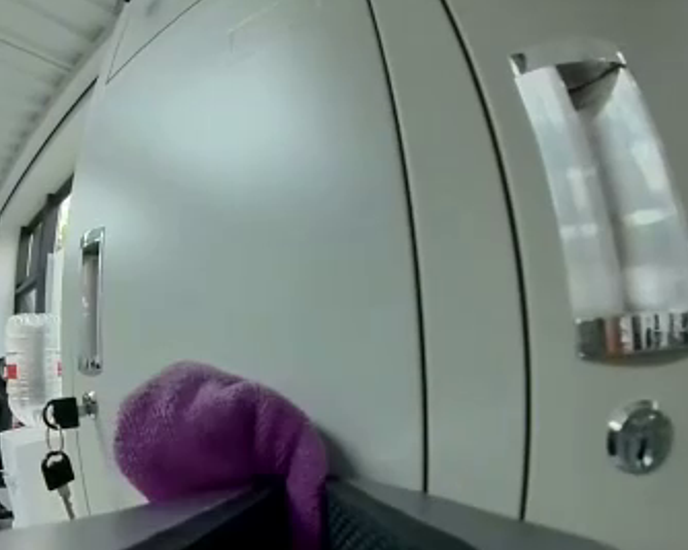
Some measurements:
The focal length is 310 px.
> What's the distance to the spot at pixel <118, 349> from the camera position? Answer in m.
Estimated at 0.155 m.
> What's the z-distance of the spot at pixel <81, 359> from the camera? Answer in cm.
It's about 17.5 cm away.
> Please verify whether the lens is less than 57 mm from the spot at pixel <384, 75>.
No
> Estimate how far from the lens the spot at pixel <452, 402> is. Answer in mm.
The depth is 86 mm.
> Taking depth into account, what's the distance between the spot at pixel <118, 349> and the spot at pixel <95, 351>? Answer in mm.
That's roughly 34 mm.
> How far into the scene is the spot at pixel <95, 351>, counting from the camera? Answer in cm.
Its depth is about 16.7 cm.
